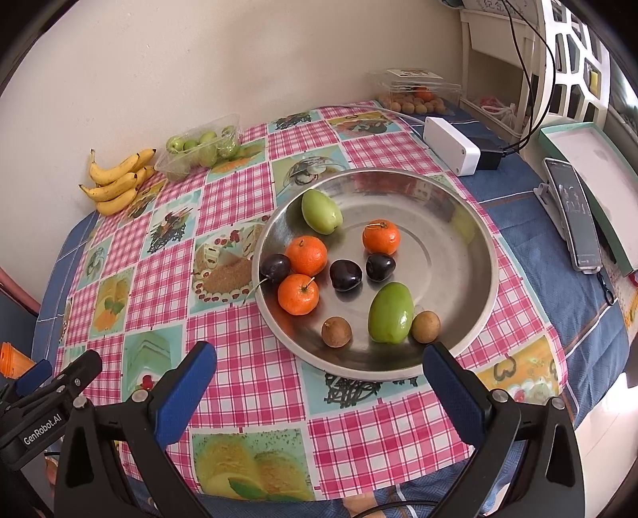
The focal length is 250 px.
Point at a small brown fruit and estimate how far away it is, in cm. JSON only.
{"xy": [335, 330], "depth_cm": 18.8}
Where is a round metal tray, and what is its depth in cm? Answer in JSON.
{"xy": [446, 254], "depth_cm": 22.5}
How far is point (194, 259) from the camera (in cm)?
28.9
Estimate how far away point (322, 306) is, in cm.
22.4
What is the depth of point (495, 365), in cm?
15.9
